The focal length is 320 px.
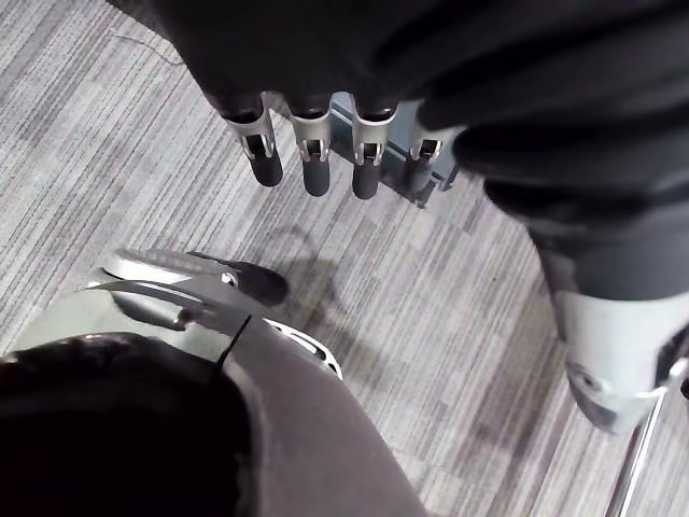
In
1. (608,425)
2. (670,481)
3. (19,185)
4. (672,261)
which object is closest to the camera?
(672,261)

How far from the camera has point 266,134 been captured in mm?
135

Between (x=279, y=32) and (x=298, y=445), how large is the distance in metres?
0.111

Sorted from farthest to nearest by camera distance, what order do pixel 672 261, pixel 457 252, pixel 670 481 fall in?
pixel 670 481
pixel 457 252
pixel 672 261

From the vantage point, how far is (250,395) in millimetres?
112

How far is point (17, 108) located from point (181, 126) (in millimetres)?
225

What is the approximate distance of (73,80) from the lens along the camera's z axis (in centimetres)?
49.7

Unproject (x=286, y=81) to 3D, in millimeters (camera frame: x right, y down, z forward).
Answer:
(-17, -46, 80)

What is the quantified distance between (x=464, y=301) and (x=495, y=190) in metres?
0.645

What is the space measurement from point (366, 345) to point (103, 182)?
51.1cm

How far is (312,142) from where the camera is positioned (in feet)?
0.478

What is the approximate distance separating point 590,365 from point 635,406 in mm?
24

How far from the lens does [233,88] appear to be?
8.8cm

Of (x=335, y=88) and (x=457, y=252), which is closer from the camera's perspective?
(x=335, y=88)

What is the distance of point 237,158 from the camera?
1.842 ft

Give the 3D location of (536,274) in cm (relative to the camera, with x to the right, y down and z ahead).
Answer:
(41.1, 1.3, 74.4)

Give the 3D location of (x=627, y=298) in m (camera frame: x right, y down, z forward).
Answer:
(0.063, 0.007, 0.077)

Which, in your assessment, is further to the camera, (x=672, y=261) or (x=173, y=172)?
(x=173, y=172)

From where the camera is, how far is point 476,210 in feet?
2.338

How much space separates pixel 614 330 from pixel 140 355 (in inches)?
5.73

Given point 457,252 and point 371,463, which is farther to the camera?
point 457,252

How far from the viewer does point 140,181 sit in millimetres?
522

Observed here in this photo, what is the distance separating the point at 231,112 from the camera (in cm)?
10.9
